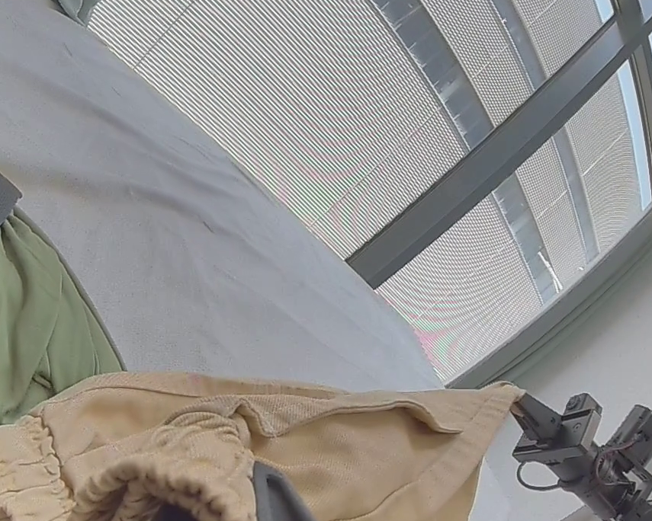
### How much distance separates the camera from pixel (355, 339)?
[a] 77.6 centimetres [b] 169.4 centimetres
a

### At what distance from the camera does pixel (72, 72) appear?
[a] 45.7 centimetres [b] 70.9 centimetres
a

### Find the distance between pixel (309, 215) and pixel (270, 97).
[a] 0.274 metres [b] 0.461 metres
b

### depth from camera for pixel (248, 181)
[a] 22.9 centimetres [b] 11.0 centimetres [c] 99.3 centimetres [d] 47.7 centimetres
c

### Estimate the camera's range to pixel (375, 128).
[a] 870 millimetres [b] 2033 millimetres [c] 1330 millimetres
c

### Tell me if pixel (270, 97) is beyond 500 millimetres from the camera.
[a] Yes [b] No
a

